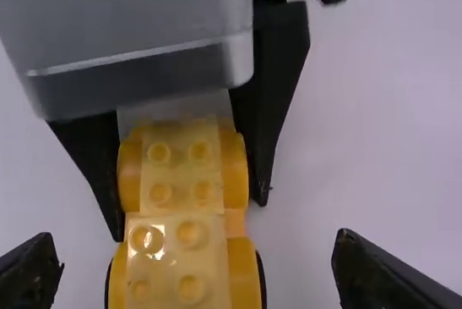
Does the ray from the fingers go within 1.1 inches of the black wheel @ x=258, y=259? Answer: No.
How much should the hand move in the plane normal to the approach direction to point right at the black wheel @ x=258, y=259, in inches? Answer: Shift 1.0 inches to the right and 1.2 inches down.
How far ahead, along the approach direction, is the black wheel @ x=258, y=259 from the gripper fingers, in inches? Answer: About 0.9 inches, forward only.
